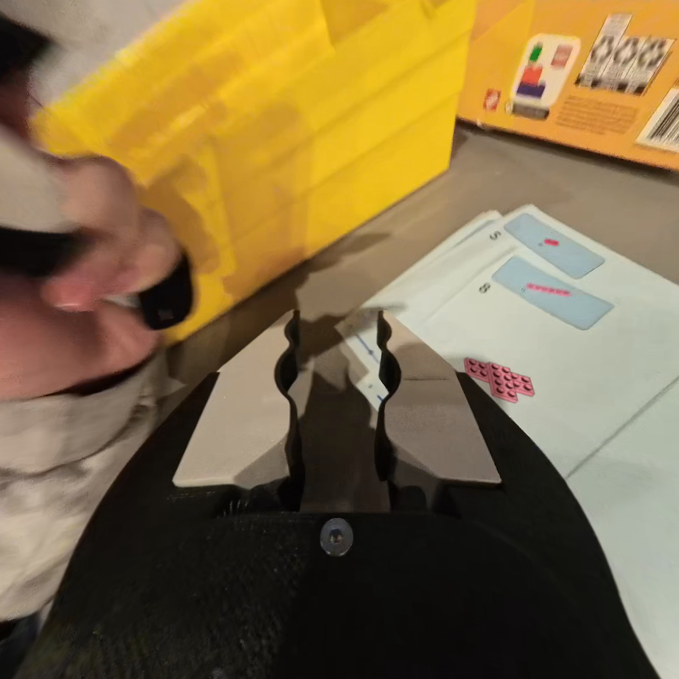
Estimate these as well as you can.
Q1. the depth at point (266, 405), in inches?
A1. 3.2 inches

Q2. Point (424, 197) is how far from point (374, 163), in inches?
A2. 2.0 inches

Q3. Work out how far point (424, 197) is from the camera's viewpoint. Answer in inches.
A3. 8.3 inches

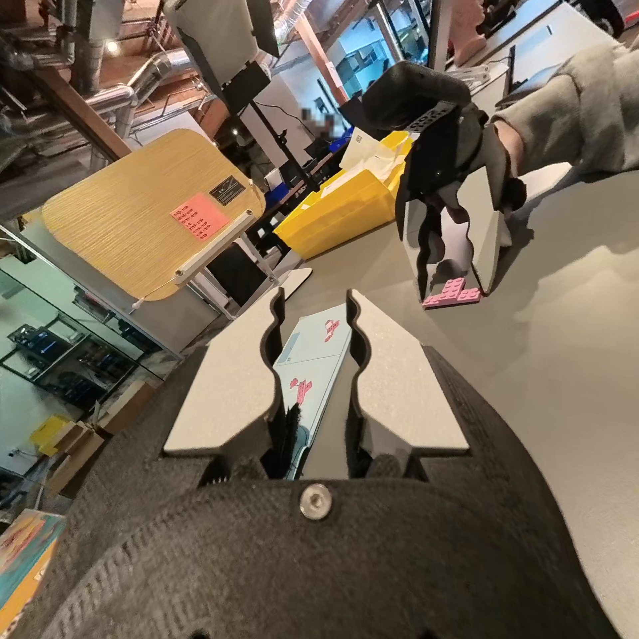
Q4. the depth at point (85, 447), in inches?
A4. 89.7 inches

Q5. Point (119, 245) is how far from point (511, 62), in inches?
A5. 50.2 inches

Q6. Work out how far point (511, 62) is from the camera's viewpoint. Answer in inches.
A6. 34.5 inches

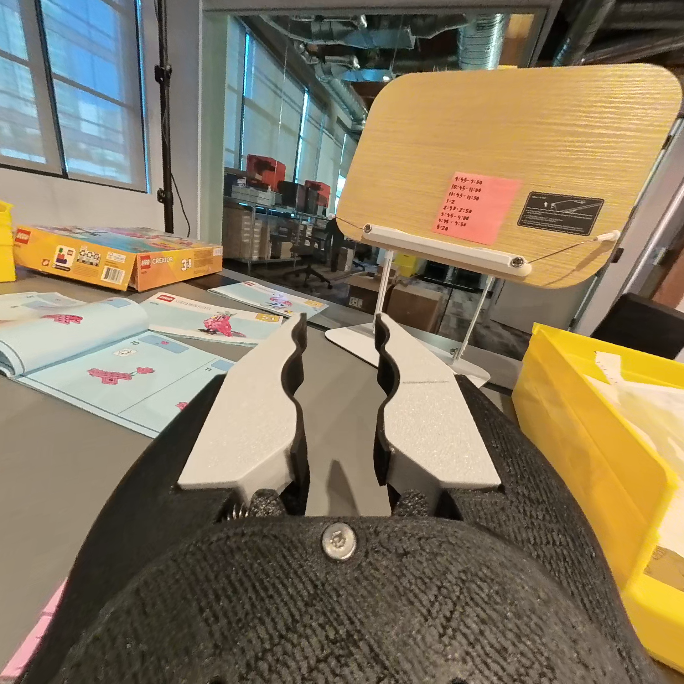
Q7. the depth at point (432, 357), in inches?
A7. 4.0 inches

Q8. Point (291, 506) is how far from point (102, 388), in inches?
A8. 7.5 inches

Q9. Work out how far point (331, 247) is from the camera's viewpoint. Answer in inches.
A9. 154.1 inches

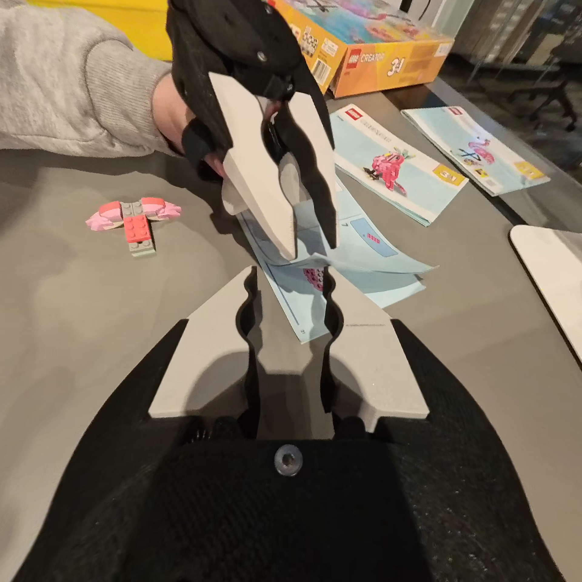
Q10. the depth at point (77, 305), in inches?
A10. 6.5 inches

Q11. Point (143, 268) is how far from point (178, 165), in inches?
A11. 5.0 inches

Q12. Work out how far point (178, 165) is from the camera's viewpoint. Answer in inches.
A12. 9.8 inches

